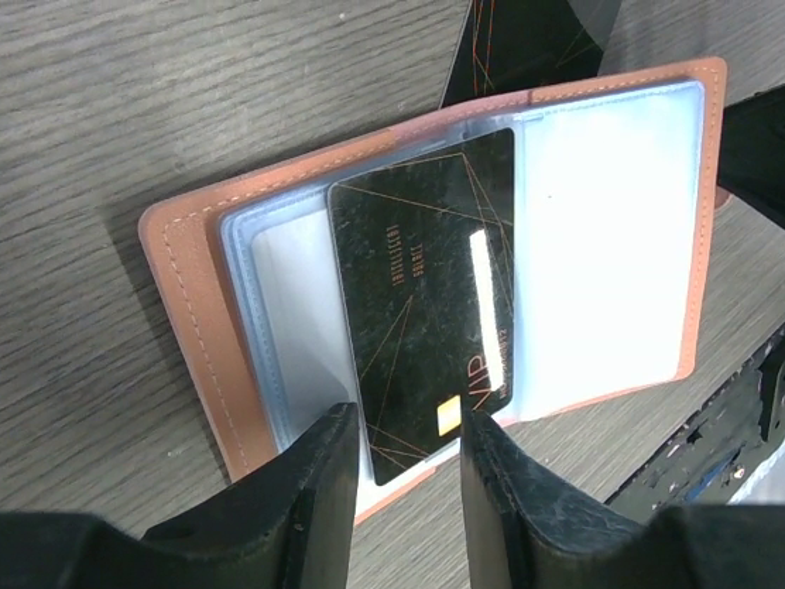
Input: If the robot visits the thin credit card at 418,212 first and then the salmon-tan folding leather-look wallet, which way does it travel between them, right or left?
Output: Right.
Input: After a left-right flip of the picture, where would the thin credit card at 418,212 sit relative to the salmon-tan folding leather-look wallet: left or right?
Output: Right.
